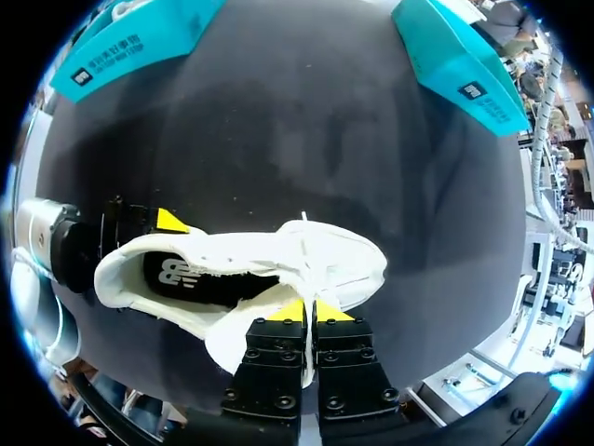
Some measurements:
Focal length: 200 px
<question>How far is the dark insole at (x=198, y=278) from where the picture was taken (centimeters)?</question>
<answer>That's 17.9 centimeters.</answer>
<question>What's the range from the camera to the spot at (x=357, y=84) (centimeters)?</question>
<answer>Around 23.4 centimeters.</answer>
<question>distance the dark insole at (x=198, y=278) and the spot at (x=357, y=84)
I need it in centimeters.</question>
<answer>Around 33.4 centimeters.</answer>
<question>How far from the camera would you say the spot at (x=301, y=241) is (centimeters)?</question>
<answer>It's roughly 14.3 centimeters from the lens.</answer>
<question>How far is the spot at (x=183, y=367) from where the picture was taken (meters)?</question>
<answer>The spot at (x=183, y=367) sits about 0.210 meters away.</answer>
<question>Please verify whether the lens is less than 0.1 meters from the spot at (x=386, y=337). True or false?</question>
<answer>false</answer>
